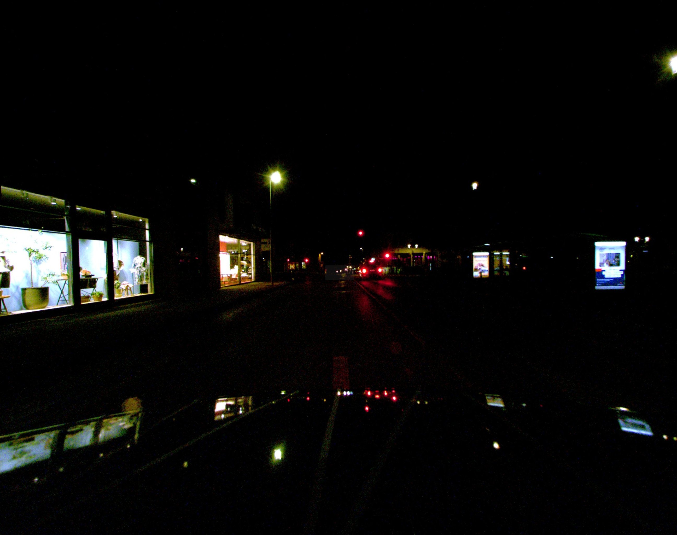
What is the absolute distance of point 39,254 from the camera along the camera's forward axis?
7109mm

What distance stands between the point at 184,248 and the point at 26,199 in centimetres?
778

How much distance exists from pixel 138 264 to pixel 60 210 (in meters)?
2.79

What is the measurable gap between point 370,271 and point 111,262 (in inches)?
743

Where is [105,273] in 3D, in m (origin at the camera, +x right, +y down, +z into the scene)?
(-8.15, 0.11, 8.26)

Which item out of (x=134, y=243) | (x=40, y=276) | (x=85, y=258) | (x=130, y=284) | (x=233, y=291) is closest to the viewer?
(x=40, y=276)

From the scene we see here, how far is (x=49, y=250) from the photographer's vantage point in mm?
7140

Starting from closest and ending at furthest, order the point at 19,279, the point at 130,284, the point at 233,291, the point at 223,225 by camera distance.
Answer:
the point at 19,279 < the point at 130,284 < the point at 233,291 < the point at 223,225

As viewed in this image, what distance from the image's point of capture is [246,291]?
14580 millimetres

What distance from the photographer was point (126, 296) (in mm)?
9455

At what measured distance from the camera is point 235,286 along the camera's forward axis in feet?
57.8

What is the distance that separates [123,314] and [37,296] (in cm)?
193

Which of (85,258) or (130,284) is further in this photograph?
(130,284)

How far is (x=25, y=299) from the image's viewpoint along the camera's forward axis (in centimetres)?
651

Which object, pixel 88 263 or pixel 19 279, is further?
pixel 88 263

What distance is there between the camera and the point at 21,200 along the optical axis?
6.35 m

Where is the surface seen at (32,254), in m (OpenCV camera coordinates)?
(-8.59, -0.44, 6.65)

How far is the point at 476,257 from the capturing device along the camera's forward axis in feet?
58.0

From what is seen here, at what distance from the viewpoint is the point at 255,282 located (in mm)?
21289

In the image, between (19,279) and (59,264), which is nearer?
(19,279)

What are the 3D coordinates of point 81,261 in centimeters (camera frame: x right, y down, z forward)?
(-895, -28, 825)

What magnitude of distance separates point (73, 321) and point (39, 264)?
6.61ft

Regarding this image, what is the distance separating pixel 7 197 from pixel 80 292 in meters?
3.07
